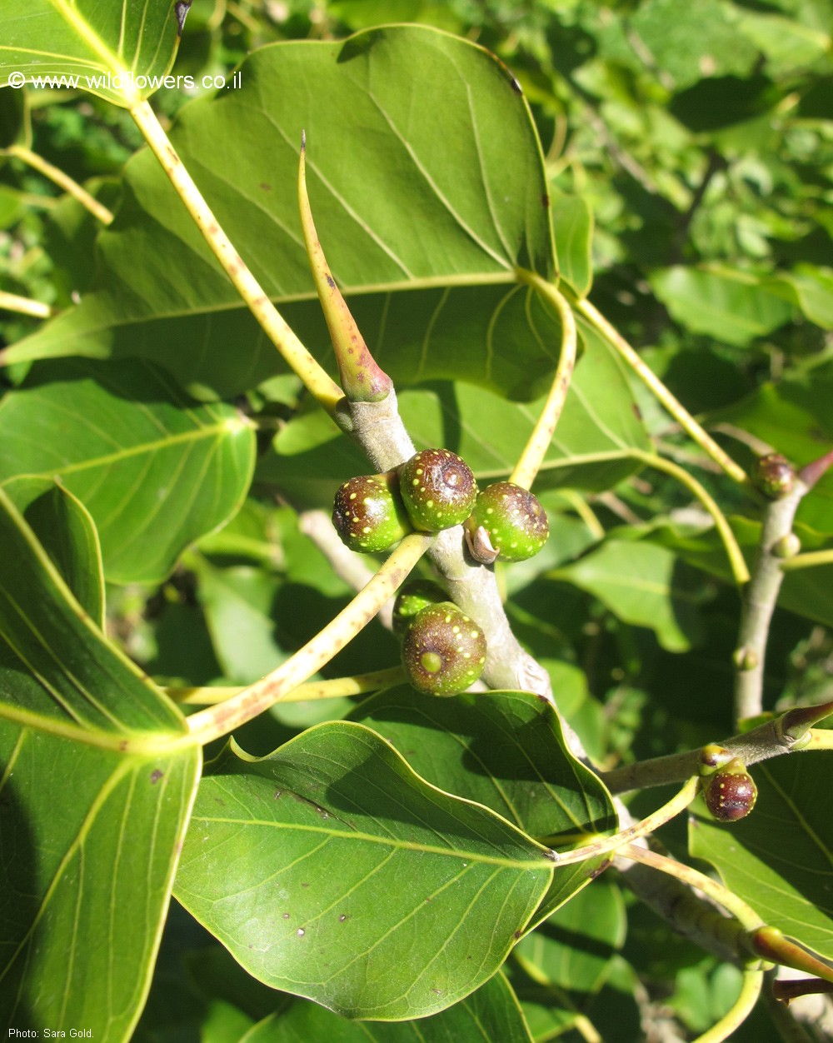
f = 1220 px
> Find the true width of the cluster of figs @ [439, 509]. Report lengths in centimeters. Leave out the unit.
2.6
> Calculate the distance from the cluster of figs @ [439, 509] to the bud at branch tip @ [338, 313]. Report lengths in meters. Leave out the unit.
0.028
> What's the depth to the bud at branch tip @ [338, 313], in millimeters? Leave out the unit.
150
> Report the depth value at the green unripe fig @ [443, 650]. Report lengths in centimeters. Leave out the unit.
16.4
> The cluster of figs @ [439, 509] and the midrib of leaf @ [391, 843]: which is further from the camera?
midrib of leaf
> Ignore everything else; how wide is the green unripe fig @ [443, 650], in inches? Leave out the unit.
0.5
